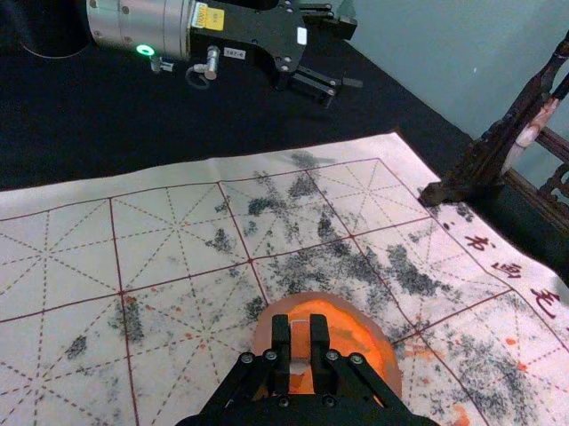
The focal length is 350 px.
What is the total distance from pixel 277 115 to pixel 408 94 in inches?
9.23

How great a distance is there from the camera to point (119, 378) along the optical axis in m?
0.212

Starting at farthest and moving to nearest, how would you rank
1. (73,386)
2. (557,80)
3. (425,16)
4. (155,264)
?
1. (425,16)
2. (557,80)
3. (155,264)
4. (73,386)

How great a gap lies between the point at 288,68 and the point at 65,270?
0.231 meters

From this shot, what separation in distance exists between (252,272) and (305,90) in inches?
6.14

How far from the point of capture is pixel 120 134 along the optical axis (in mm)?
376

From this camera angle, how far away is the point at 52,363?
0.698ft

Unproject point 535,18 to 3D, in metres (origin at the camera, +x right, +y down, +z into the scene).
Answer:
(0.281, -0.217, 0.386)

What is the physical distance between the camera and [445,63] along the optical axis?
1.626 ft

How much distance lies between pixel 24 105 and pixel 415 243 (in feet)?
1.460

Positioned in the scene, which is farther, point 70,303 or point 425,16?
point 425,16

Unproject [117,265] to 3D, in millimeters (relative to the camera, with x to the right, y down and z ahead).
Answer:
(-126, 40, 267)

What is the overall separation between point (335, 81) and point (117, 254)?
22.6 centimetres

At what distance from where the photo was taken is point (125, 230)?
290mm

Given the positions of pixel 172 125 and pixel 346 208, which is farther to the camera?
pixel 172 125

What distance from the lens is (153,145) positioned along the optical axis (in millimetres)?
372

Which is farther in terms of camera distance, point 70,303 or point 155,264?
point 155,264

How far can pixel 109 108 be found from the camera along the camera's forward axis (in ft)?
1.335

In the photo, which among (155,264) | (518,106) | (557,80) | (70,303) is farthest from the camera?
(557,80)

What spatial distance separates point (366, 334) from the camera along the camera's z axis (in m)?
0.238

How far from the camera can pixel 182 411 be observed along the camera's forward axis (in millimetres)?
205

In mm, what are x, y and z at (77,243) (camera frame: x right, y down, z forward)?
(-162, 24, 275)

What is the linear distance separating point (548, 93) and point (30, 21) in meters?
0.413
